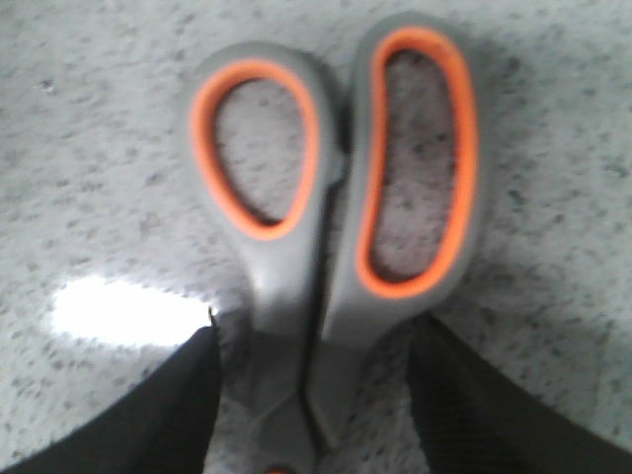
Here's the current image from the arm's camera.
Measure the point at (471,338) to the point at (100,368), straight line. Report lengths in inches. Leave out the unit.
3.8

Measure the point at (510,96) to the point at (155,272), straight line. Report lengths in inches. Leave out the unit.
4.1

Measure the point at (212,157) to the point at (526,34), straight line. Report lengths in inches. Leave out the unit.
3.5

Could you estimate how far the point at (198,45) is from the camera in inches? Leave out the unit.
5.1

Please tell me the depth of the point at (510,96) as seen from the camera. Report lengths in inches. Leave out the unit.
5.0

